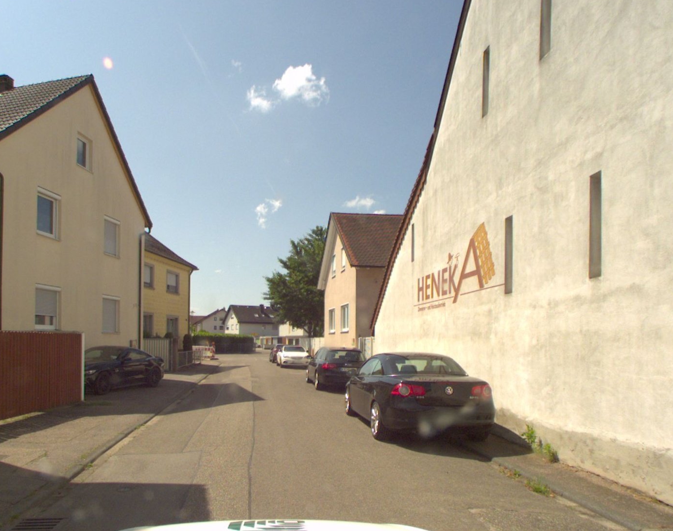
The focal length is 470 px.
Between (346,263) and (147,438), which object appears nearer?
(147,438)

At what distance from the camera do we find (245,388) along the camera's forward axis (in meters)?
14.8

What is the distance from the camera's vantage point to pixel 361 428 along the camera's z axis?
8.29 meters

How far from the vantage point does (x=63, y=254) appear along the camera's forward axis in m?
14.2

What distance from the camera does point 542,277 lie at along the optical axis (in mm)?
7270

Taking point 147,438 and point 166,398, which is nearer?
point 147,438

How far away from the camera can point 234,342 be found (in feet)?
190

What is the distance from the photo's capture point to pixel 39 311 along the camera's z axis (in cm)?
1305

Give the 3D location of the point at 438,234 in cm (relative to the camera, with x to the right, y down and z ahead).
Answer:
(217, -62, 1141)

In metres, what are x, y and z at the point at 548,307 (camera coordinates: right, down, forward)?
(2.83, 0.62, 7.06)

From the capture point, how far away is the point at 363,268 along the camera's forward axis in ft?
74.4

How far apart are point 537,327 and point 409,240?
6466 millimetres

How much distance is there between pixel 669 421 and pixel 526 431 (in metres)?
2.39

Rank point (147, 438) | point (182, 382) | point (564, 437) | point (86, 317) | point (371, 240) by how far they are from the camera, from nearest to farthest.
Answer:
1. point (564, 437)
2. point (147, 438)
3. point (86, 317)
4. point (182, 382)
5. point (371, 240)

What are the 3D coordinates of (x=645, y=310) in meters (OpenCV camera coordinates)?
(3.09, 0.51, 5.42)

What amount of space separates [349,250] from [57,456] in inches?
720

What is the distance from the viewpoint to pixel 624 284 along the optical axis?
576 cm

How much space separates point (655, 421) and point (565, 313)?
71.3 inches

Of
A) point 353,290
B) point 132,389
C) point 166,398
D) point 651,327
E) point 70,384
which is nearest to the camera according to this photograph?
point 651,327

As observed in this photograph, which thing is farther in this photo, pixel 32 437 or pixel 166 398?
pixel 166 398

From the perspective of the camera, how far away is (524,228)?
785 centimetres

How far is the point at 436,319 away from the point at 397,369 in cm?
415

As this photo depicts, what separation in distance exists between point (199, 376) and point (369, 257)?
9544 mm
